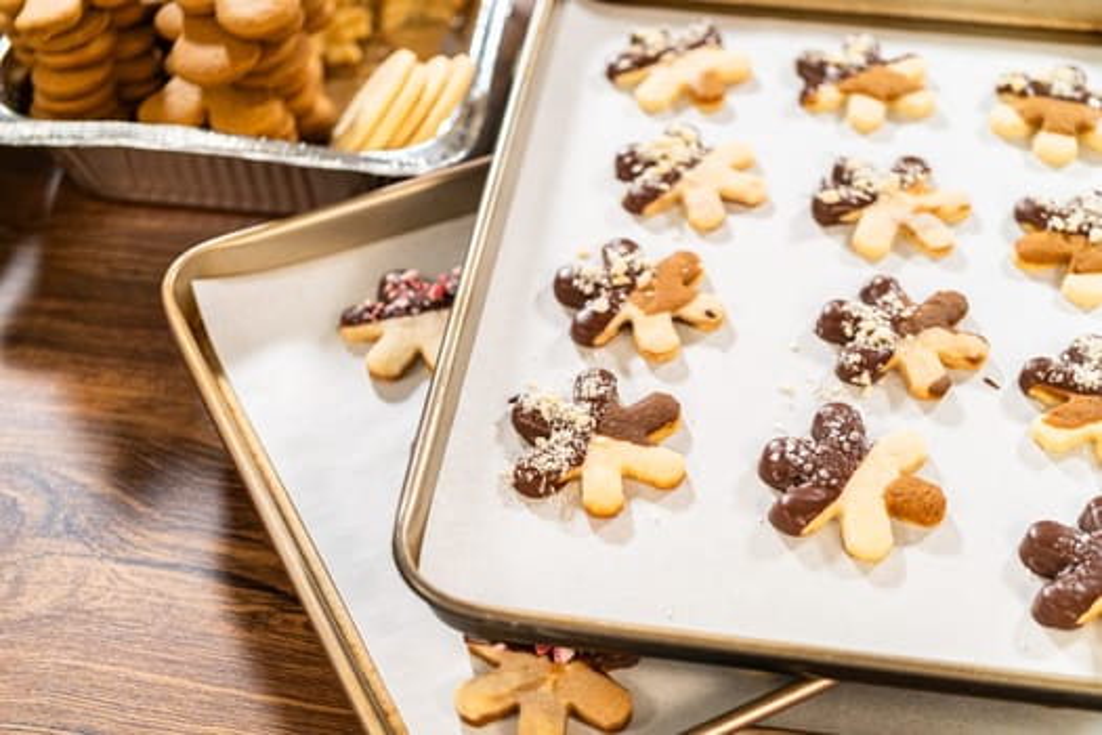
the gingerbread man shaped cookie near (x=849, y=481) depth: 0.703 meters
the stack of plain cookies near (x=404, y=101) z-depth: 0.891 meters
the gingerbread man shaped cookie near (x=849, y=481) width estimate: 0.068 meters
